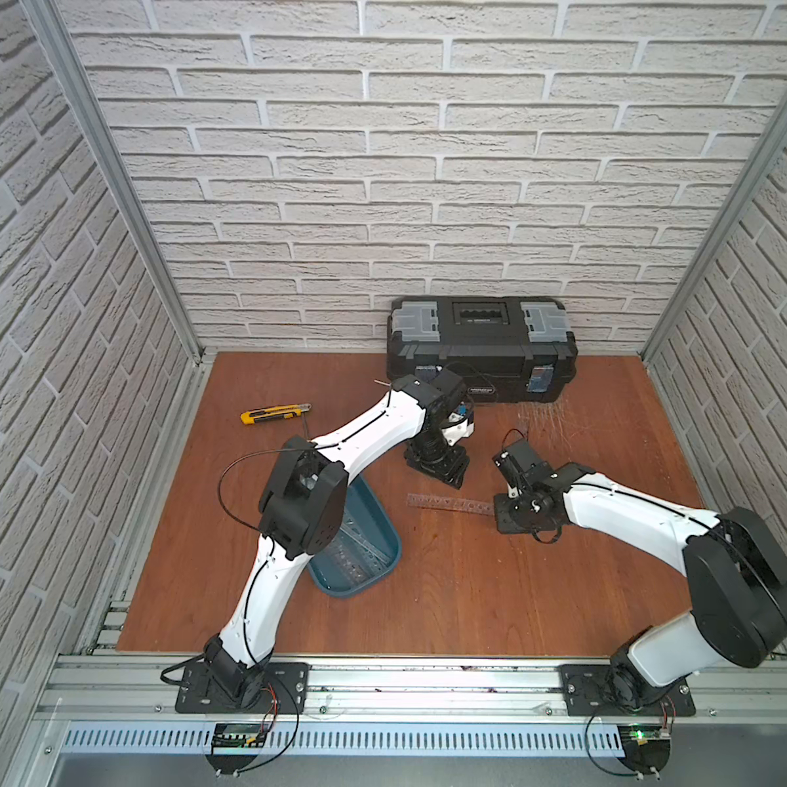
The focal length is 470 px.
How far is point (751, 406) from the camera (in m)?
0.905
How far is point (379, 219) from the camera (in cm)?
98.9
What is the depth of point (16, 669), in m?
0.693
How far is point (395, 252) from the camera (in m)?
1.050
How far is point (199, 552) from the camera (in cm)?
90.2
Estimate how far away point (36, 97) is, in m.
0.716
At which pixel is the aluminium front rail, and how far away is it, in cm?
(343, 694), 76.5 cm
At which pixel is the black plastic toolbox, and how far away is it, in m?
(474, 348), 0.995 m
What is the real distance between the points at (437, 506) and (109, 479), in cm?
63.7
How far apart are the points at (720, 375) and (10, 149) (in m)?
1.295
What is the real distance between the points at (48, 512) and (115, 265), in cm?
47.0
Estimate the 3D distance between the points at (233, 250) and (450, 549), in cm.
78.0
